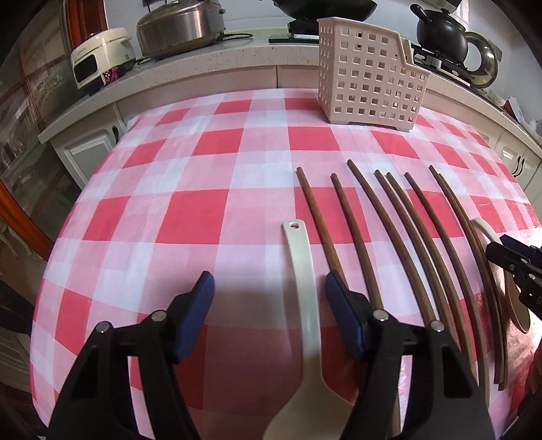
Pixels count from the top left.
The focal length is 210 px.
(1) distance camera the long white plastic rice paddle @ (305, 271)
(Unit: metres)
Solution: about 0.127 m
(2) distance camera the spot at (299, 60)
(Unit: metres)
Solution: about 0.279 m
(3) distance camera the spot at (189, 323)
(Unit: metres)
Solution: about 0.077 m
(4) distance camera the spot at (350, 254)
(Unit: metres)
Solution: about 0.137 m
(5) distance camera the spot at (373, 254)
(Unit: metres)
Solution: about 0.135 m
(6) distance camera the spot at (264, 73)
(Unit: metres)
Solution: about 0.318 m
